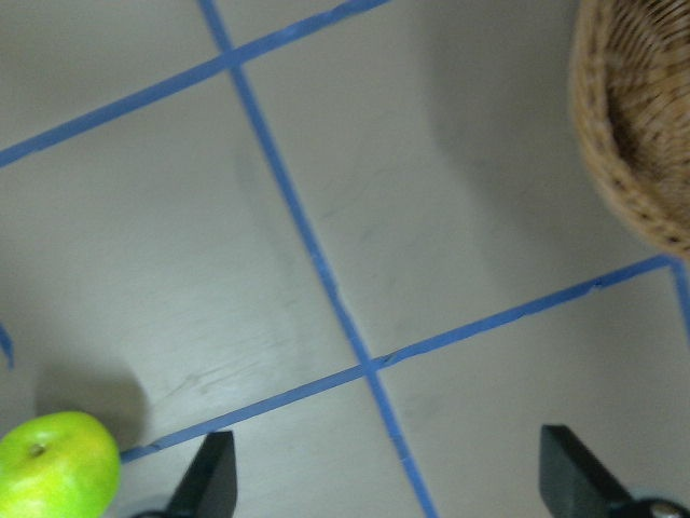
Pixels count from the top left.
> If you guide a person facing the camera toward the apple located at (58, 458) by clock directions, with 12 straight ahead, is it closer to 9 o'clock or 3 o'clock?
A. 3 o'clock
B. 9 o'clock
A
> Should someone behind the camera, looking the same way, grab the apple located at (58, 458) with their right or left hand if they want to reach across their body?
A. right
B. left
A
